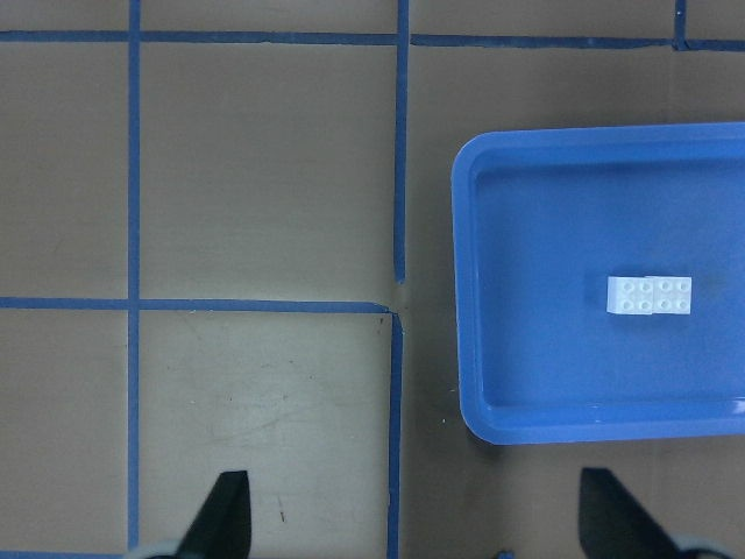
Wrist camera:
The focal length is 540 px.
The lateral offset of the block near (630, 294) from the gripper fingertips is 206 millimeters right.
Measured in the wrist cam image, the block near (630, 294)'s vertical distance from the end effector's aim line is 12 millimeters up.
Along the tool axis, the block near (630, 294) sits beyond the tool tip by 312 millimeters.
